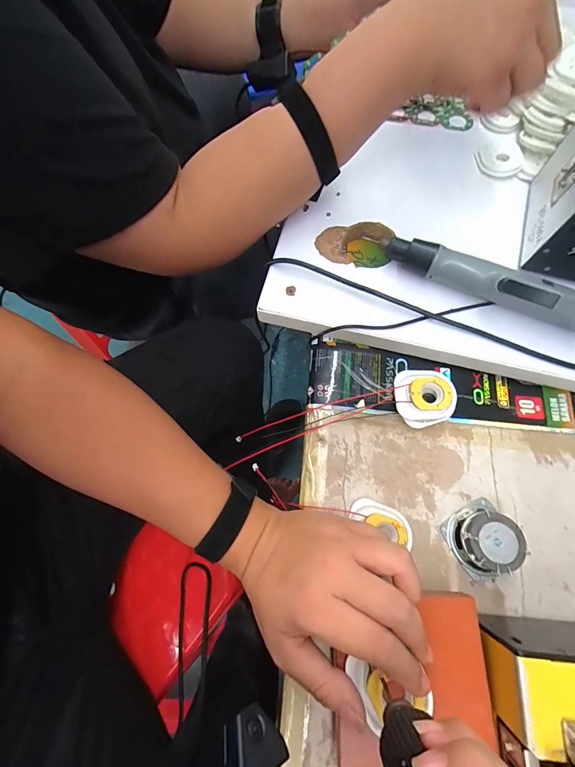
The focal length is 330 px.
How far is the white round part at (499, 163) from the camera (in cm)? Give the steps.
Edges: (474, 160), (524, 160)
Physical size ≈ 5.9 cm
Size in pixels = 524 − 474 = 50 px
Depth = focal length × physical size ÷ size in pixels = 330 × 5.9 ÷ 50 = 38.9 cm
